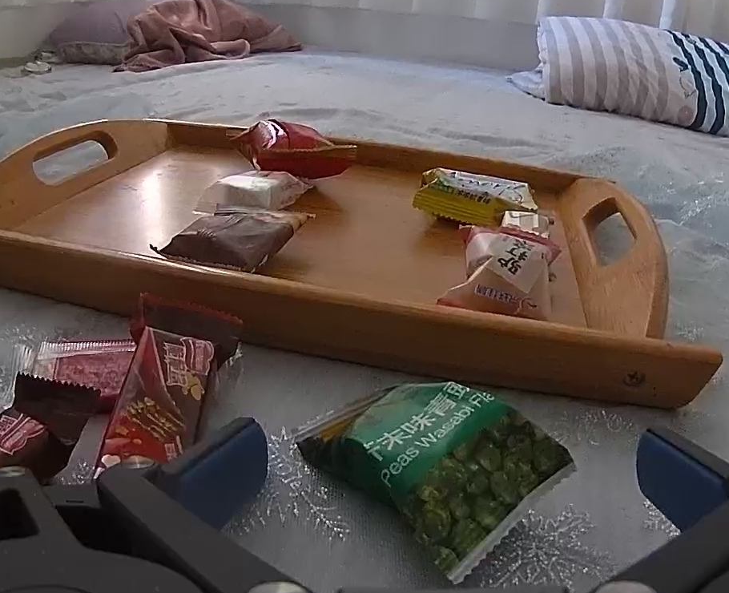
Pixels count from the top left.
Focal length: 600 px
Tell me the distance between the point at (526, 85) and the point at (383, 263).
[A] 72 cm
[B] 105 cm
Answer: [B]
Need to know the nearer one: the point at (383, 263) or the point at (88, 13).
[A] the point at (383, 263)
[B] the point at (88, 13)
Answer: [A]
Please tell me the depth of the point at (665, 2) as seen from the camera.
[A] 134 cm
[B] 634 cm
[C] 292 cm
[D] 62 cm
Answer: [A]
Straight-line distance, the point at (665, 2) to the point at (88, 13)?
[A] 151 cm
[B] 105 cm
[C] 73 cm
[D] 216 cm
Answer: [A]
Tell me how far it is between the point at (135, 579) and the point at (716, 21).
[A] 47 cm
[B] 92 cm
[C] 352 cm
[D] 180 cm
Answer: [D]
